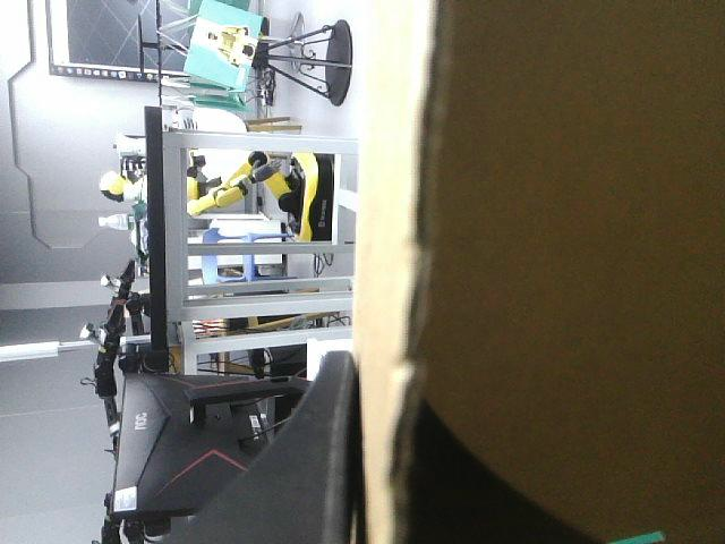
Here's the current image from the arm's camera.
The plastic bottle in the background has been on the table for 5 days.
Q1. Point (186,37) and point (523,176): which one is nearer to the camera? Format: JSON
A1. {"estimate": "point (523,176)"}

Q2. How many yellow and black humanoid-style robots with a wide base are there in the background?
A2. There is one.

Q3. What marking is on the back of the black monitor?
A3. Red angled lines and a pale logo

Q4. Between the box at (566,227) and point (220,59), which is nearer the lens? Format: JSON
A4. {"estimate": "box at (566,227)"}

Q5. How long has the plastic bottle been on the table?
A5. It has been there for 5 days.

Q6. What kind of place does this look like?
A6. It looks like a robotics lab or workshop with pale walls.

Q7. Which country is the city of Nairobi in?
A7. Nairobi is in Kenya.

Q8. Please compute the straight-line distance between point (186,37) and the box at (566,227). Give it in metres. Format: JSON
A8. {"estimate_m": 3.523}

